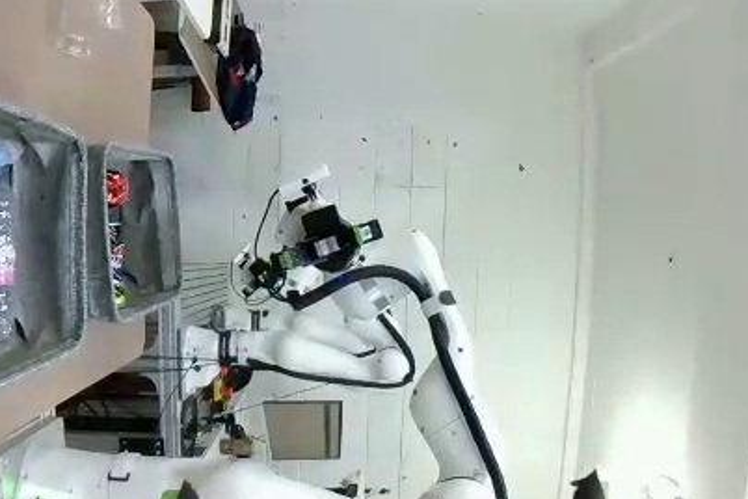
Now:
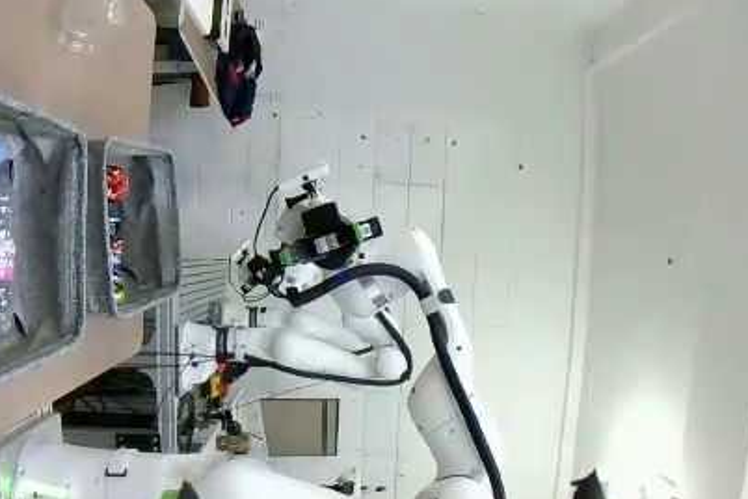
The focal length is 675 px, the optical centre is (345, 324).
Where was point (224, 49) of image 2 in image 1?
[224, 53]
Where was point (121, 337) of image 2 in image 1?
[123, 341]
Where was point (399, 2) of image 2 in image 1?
[398, 4]
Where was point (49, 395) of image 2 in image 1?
[51, 399]
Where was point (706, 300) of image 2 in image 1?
[708, 300]
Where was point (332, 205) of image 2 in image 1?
[332, 208]
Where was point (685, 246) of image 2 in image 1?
[687, 246]
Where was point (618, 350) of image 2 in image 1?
[621, 351]
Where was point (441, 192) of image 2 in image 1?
[443, 194]
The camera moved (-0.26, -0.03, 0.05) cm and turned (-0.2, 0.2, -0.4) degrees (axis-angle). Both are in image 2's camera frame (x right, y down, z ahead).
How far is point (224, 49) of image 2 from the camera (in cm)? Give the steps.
Match in image 1: (224, 53)
Lens distortion: too large to triangulate
Depth ≈ 242.1 cm
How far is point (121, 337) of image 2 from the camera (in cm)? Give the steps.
Match in image 1: (123, 341)
Lens distortion: too large to triangulate
Depth ≈ 104.7 cm
